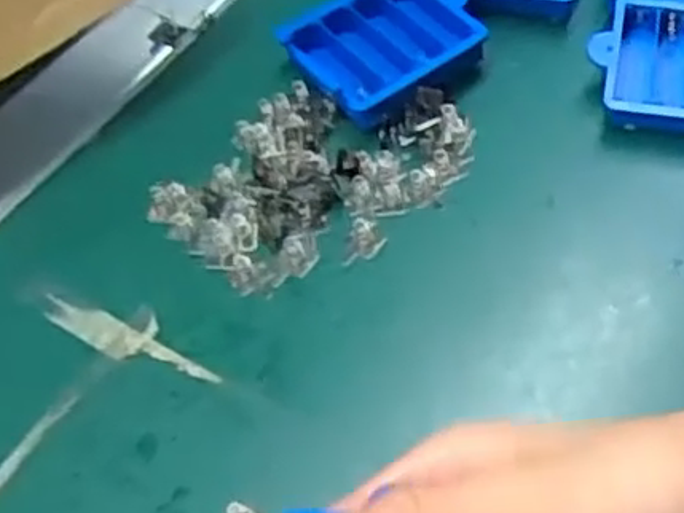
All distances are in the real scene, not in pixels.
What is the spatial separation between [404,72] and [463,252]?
93 millimetres

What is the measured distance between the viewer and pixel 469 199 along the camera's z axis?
1.318 ft

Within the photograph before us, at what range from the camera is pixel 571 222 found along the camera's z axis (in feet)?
1.286

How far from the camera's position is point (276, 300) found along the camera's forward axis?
1.282 feet

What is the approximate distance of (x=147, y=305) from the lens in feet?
1.314

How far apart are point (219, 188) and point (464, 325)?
0.115 metres

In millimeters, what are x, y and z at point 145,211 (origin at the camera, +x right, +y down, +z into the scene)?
(-73, -19, 425)

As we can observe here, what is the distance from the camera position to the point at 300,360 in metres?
0.375

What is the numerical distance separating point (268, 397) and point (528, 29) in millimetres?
205

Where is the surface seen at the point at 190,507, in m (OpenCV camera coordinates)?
(-0.045, 0.081, 0.350)

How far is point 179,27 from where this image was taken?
47.9 centimetres

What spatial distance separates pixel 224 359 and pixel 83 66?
16.1 centimetres

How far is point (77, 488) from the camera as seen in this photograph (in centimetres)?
37.0

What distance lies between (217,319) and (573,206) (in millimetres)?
144

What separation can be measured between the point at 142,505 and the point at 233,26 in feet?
0.725

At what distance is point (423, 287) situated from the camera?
1.261 feet

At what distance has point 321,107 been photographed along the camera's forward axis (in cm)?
43.5

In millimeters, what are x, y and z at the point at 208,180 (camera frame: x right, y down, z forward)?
(-51, -32, 429)
